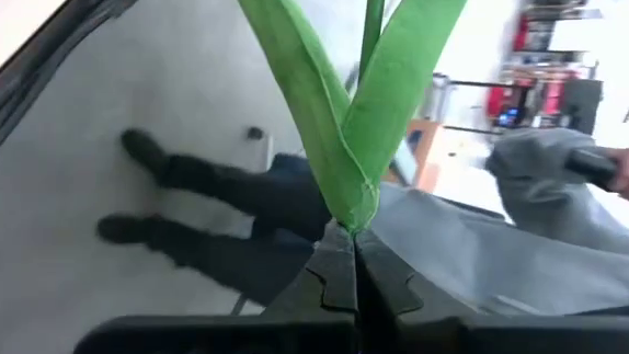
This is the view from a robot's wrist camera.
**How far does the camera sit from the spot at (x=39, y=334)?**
104.4 centimeters

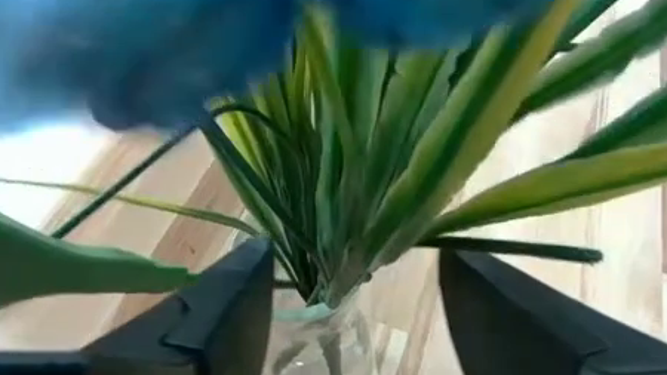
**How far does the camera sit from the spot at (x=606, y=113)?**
37.6 centimeters

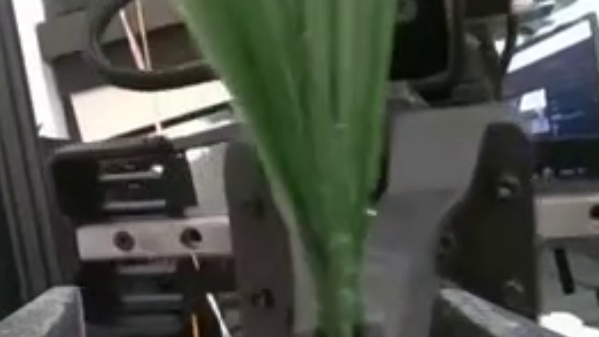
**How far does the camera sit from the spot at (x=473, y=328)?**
9.4 centimeters

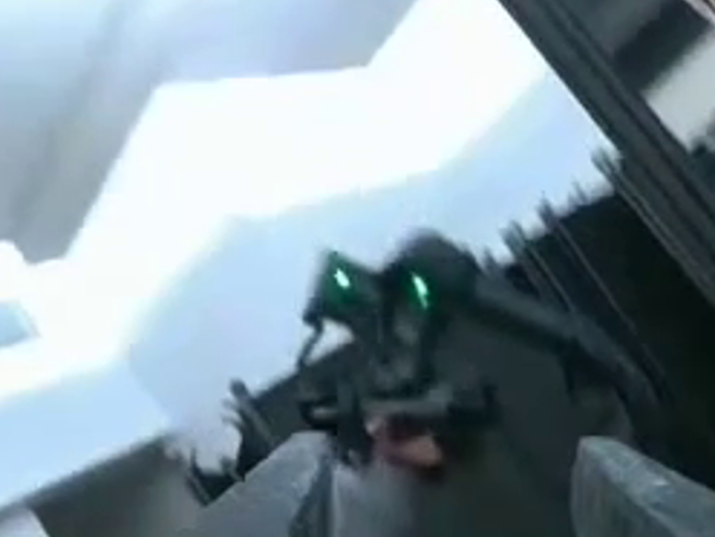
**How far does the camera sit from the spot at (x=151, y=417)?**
390.0 centimeters

